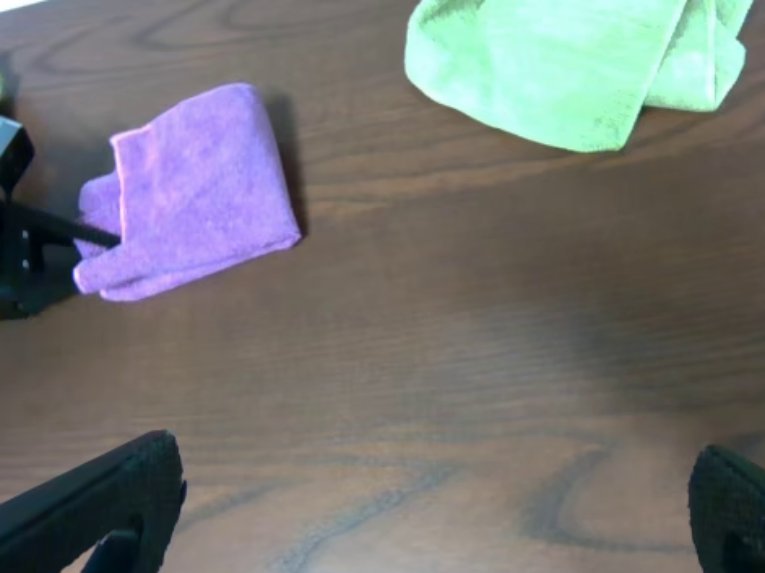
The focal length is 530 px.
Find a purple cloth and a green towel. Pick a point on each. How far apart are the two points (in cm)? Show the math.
Purple cloth: at (190, 200), depth ≈ 36.7 cm
Green towel: at (553, 67), depth ≈ 36.0 cm
Difference in the image plane ≈ 26.7 cm
Depth difference = 36.7 - 36.0 = 0.7 cm
Straight-line distance = sqrt(difference in the image plane^2 + depth difference^2) = sqrt(26.7^2 + 0.7^2) = 26.7 cm
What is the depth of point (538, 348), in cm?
30.9
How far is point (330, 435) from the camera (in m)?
0.312
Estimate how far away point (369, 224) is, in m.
0.367
